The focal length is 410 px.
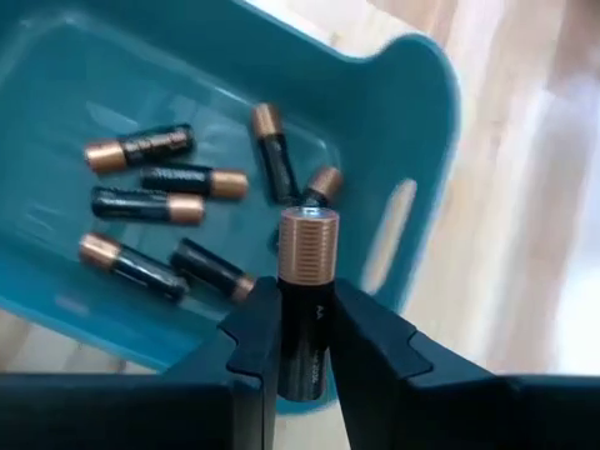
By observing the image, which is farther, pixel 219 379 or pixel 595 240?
pixel 595 240

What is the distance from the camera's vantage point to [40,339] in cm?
16.5

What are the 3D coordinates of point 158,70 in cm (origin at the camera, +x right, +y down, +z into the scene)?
(-7.1, -7.8, 19.8)

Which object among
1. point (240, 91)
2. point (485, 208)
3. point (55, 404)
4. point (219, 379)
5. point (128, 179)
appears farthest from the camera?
point (485, 208)

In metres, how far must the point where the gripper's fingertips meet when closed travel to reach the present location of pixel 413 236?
0.05

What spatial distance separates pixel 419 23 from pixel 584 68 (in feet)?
0.40

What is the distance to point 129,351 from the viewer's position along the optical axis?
117 mm

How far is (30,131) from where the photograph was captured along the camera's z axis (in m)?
0.18

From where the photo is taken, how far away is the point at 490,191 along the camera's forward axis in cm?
24.6

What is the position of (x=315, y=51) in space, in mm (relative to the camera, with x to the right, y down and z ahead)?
(6, -75, 177)

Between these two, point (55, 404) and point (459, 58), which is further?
point (459, 58)

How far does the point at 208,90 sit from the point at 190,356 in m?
0.17

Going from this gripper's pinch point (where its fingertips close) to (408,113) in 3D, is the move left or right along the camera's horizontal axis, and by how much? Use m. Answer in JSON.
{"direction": "right", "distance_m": 0.041}

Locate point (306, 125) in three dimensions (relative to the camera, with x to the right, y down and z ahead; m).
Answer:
(0.003, -0.052, 0.214)

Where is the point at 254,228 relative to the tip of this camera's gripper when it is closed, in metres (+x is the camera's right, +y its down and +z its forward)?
(-0.025, -0.019, 0.089)

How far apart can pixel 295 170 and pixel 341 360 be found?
135 mm

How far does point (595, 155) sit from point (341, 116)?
18.4 cm

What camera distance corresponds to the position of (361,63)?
0.570ft

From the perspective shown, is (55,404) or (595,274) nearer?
(55,404)

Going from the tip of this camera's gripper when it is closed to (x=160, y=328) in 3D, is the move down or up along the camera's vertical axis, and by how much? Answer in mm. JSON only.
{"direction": "down", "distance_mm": 22}

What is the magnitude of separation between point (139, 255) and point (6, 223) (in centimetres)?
6.0

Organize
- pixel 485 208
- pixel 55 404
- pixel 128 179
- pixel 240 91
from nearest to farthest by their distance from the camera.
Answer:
pixel 55 404 < pixel 128 179 < pixel 240 91 < pixel 485 208

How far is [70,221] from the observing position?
175 millimetres

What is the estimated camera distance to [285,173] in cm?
20.0

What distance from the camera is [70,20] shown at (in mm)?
190

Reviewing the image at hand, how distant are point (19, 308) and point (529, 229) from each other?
0.844ft

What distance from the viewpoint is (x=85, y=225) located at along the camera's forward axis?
0.578 feet
